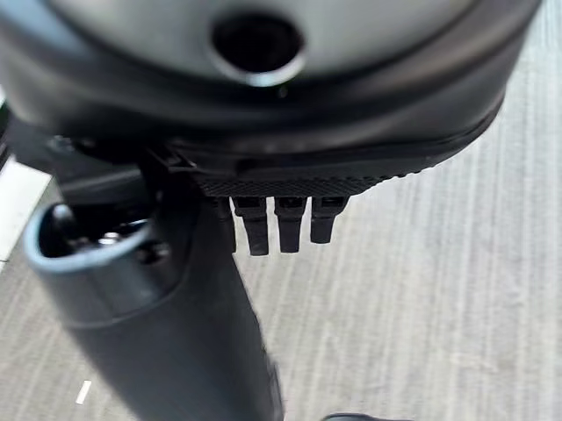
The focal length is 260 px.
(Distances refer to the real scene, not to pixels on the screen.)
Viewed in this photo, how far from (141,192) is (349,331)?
1.912 ft

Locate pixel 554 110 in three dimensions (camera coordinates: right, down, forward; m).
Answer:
(0.560, -0.224, 0.531)

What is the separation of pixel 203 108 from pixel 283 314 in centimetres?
60.1

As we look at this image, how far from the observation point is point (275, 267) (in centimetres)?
63.4

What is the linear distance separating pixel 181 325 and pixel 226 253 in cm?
2.1

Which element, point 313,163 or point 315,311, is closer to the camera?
point 313,163

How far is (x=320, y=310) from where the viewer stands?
58.1cm

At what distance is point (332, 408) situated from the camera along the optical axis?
0.534 meters

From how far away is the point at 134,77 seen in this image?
4.8cm

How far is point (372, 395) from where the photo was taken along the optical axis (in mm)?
518

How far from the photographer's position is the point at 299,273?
613 mm

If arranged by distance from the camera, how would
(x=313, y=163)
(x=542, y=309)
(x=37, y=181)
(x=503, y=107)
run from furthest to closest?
(x=37, y=181)
(x=503, y=107)
(x=542, y=309)
(x=313, y=163)

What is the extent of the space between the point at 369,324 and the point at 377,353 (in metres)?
0.057

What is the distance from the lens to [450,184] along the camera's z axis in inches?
22.04

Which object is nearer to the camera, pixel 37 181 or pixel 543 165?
pixel 543 165

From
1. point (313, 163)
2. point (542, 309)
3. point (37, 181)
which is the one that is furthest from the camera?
point (37, 181)

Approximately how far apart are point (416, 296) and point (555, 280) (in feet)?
0.773

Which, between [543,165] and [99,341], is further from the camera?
[543,165]

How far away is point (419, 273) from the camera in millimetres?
540

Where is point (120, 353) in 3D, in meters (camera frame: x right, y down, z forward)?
(-0.036, 0.031, 0.060)

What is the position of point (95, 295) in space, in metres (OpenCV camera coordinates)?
(-0.036, 0.015, 0.052)

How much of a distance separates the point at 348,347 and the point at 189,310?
0.568 metres

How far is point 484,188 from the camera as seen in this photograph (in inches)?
21.23
